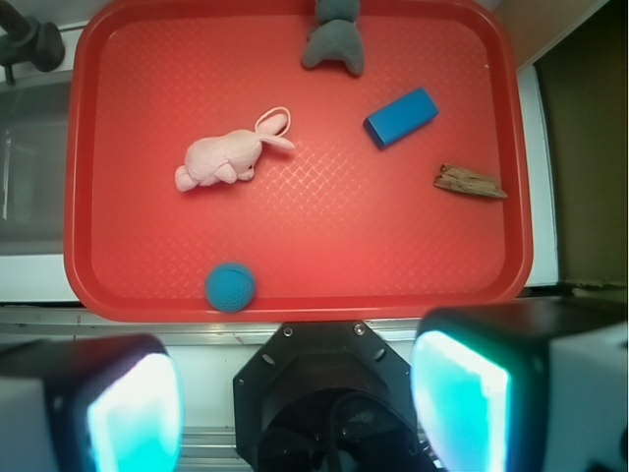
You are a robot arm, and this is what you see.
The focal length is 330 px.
### what depth is the point at (394,118) at
Roughly is fine. Tell me briefly.
Depth: 0.28 m.

### How far away does the blue ball sit from the point where this was shot? Roughly is fine. Answer in a sentence. Write 'missing' for anything that's not in the picture.
It's roughly 0.26 m from the lens.

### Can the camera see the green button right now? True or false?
False.

